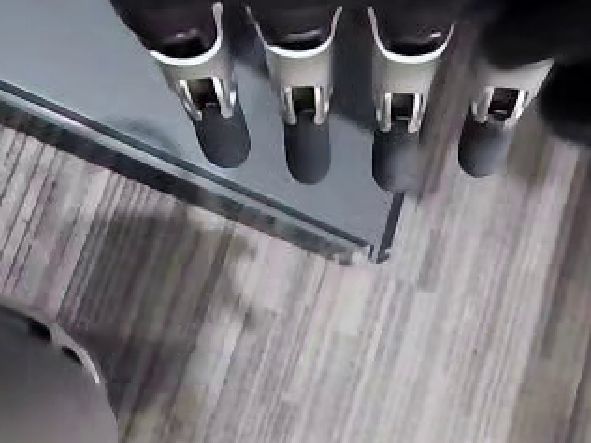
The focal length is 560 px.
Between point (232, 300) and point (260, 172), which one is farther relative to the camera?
point (232, 300)

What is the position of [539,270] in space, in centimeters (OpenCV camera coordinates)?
(35.4, 6.8, 78.6)

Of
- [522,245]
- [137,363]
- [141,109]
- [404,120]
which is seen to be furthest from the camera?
[522,245]

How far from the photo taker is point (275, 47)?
0.432ft

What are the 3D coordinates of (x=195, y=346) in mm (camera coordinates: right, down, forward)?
(-108, 138, 631)

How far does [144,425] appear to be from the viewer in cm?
60.2

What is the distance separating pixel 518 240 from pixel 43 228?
587mm

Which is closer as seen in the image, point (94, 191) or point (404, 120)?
point (404, 120)

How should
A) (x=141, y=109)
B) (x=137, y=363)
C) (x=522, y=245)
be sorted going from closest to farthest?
(x=141, y=109)
(x=137, y=363)
(x=522, y=245)

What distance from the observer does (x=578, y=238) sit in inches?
32.13

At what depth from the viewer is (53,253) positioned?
0.60 meters

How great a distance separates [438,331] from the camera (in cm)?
72.1

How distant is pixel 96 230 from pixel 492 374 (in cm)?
52.6

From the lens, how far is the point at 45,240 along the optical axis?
60.4 centimetres

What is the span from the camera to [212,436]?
2.031ft

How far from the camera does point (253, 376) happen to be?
2.109ft

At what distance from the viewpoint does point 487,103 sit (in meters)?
0.14

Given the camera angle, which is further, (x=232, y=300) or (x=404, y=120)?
(x=232, y=300)

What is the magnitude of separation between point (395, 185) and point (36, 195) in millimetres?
518

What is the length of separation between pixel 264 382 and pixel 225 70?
1.821ft

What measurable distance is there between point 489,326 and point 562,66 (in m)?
0.72

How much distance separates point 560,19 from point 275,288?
0.61 m

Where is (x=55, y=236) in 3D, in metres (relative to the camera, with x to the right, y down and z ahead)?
(-0.234, 0.019, 0.608)
